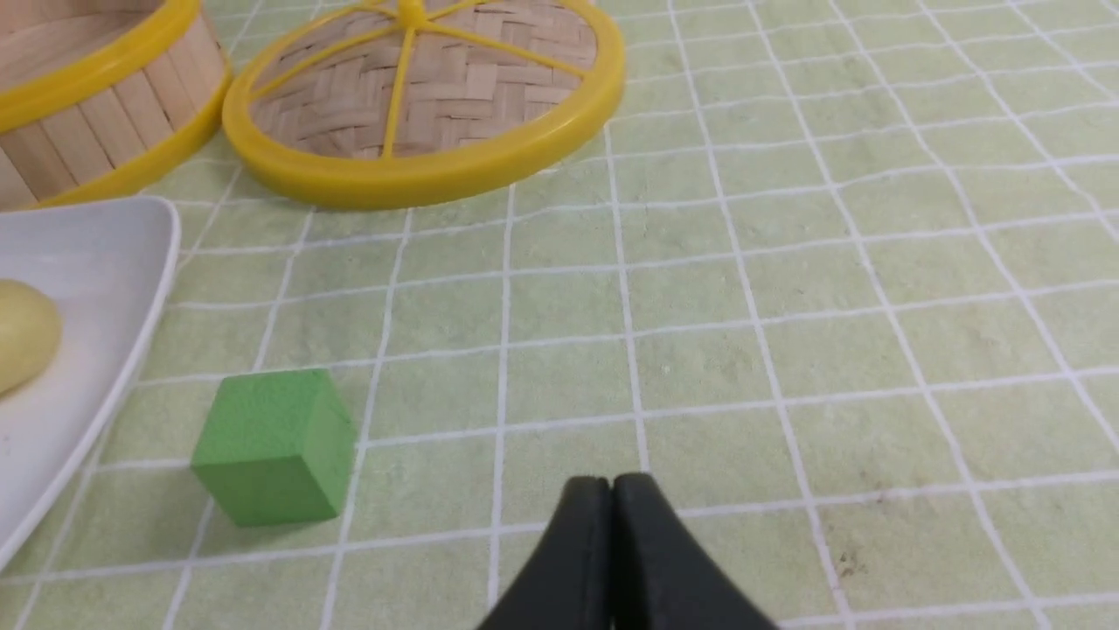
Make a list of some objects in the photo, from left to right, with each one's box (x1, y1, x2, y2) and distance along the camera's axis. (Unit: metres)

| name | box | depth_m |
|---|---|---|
| beige oval object | [0, 279, 63, 396] | 0.301 |
| white tray | [0, 197, 181, 569] | 0.355 |
| yellow woven basket | [0, 0, 232, 211] | 0.384 |
| green block | [191, 369, 357, 527] | 0.237 |
| yellow woven lid | [225, 0, 624, 208] | 0.398 |

